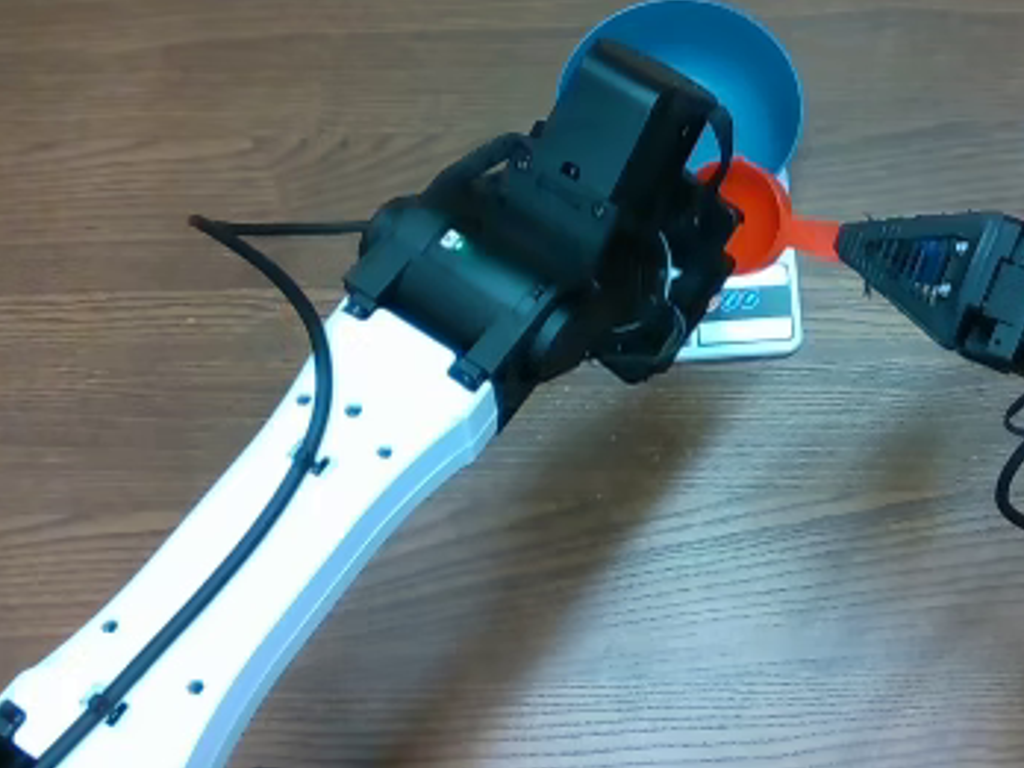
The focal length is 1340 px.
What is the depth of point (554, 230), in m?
0.53
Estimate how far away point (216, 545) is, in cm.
42.8
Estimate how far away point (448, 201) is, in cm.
49.5
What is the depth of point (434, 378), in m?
0.46
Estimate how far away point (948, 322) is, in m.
0.62
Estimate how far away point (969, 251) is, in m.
0.63
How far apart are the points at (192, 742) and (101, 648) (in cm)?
4.1
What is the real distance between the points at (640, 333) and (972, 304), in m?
0.16
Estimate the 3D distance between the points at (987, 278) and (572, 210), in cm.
20.8
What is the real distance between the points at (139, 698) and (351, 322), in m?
0.14
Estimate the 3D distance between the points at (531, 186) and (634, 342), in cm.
14.5
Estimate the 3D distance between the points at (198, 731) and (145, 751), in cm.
1.6
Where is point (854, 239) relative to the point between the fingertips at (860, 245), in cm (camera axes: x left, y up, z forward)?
0.7, 0.1, -2.8
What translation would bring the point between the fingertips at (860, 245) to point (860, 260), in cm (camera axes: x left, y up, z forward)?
0.5, -0.9, -3.1
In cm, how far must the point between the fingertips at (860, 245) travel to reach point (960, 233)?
7.2
